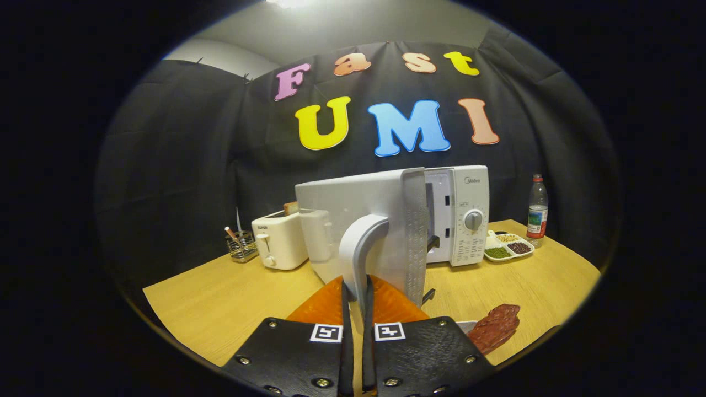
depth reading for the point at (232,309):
0.24 m.
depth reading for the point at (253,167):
0.90 m.
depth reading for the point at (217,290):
0.30 m.
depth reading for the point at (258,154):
0.89 m.
